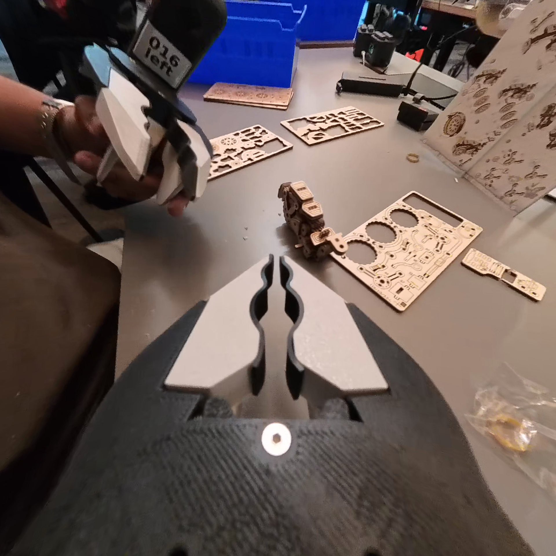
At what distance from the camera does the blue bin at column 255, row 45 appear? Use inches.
17.4
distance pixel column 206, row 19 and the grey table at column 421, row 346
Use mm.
309
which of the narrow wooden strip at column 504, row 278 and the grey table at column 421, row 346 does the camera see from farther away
narrow wooden strip
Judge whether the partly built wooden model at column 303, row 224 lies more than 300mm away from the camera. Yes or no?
no
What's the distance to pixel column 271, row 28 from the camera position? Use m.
0.418
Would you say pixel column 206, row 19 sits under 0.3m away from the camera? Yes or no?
yes
